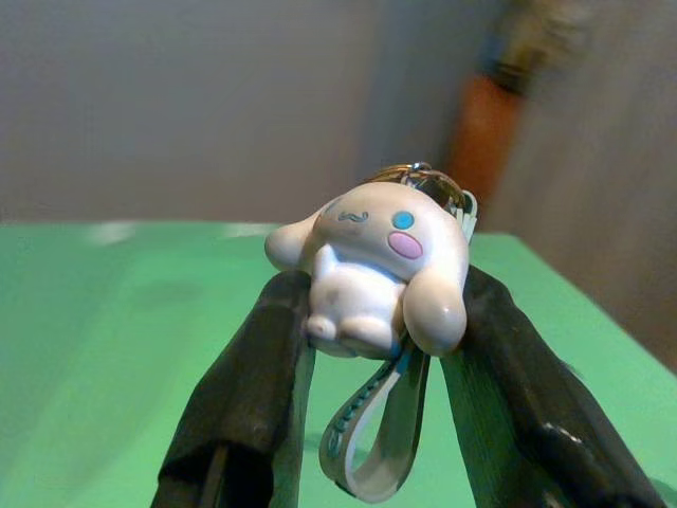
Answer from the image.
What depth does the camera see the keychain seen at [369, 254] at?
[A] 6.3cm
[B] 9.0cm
B
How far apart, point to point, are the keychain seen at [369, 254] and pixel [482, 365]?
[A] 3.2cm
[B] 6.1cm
A
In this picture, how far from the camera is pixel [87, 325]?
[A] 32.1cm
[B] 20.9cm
A
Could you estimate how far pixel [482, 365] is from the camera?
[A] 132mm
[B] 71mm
B
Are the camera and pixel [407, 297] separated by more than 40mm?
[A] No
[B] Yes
B
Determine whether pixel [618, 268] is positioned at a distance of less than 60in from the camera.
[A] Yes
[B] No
A
